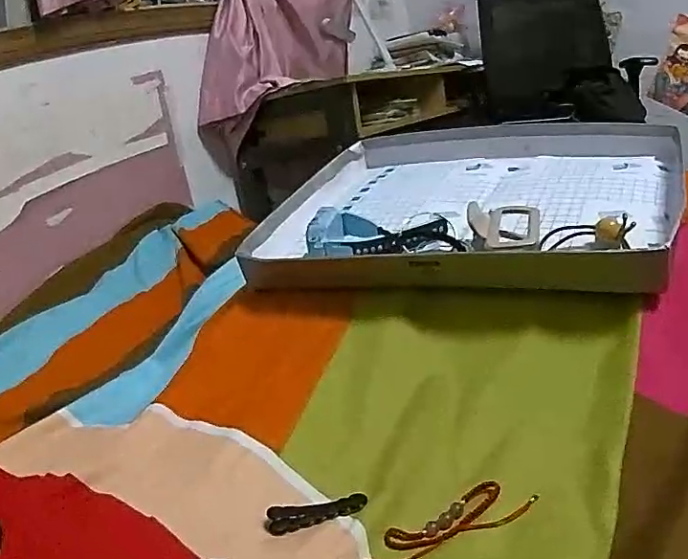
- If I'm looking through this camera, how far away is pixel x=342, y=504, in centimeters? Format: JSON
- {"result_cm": 30.6}
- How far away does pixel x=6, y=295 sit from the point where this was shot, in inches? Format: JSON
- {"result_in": 38.2}
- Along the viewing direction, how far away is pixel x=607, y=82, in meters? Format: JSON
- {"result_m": 1.590}
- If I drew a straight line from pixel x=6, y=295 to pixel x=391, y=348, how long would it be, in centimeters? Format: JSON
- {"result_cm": 88.1}
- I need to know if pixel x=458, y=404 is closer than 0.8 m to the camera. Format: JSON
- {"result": true}
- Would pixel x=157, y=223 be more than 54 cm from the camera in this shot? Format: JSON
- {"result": true}
